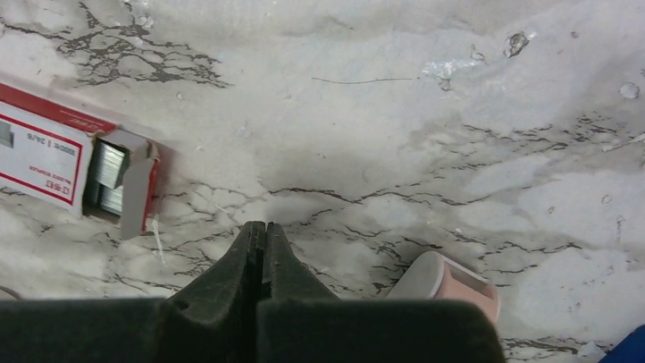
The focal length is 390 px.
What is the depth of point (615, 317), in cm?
15.7
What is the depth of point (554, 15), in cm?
12.6
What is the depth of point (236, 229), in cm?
16.9
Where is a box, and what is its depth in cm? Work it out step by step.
Pixel: (31, 139)
Opposite edges: (23, 192), (60, 105)
Size in the image = sqrt((60 - 23)**2 + (192 - 105)**2) = 95 px
Physical size ~ 4.0 cm
Depth = focal length * physical size / size in the image = 390 * 4.0 / 95 = 16.4 cm
